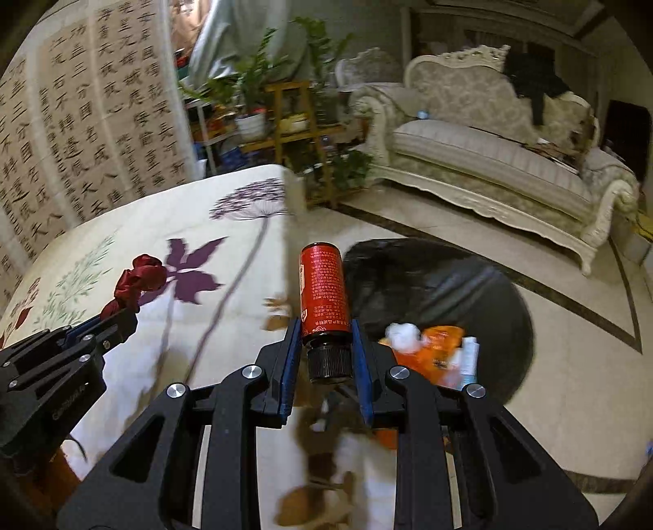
If I'm looking through this camera, how far away is the red bottle seen at column 323, row 292?
[a] 218 millimetres
[b] 117 millimetres
[c] 63 millimetres
[d] 406 millimetres
Answer: b
If I'm looking through this camera, how far away is the cream sofa seen at column 502, row 163?
[a] 985 millimetres
[b] 594 millimetres
[c] 358 millimetres
Answer: a
Which would the camera see as farther away: the black trash bag seen at column 441, row 285 or the point at column 322, row 249?
[a] the point at column 322, row 249
[b] the black trash bag seen at column 441, row 285
Answer: b
please estimate depth for the wooden plant stand seen at column 294, row 122
[a] 1105 millimetres
[b] 562 millimetres
Answer: a
